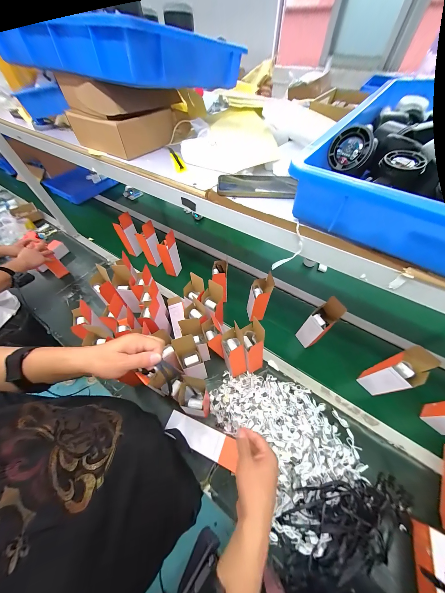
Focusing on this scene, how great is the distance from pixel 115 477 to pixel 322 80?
2.412 metres

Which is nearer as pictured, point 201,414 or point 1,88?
point 201,414

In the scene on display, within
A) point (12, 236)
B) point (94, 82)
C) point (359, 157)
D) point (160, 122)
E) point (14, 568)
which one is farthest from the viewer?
point (12, 236)

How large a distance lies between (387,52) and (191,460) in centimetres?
256.0

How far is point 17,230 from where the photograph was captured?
3.610 feet

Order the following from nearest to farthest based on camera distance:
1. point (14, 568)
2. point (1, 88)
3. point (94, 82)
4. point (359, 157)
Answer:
point (14, 568) → point (359, 157) → point (94, 82) → point (1, 88)

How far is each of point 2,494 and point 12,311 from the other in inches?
33.88

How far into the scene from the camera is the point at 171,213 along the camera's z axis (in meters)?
1.370

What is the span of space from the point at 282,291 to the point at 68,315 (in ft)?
3.608

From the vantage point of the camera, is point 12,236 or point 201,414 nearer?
point 201,414

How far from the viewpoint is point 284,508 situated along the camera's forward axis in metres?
0.479

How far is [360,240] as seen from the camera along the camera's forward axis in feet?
0.878

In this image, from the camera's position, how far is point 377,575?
0.450m

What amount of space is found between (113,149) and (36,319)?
79.7cm

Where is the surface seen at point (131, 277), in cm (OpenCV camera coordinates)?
(-34.5, -7.2, 73.2)

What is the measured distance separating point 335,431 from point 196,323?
21.16 inches

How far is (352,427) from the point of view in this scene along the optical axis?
1.972ft

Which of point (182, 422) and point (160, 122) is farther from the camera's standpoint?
point (182, 422)

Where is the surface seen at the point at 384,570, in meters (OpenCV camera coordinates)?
(0.380, 0.643, 0.451)

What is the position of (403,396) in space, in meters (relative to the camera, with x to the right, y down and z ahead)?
(0.639, 0.354, 0.680)

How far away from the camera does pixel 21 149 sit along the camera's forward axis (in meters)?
1.309

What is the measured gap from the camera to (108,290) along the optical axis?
0.703m

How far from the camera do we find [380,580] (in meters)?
0.444
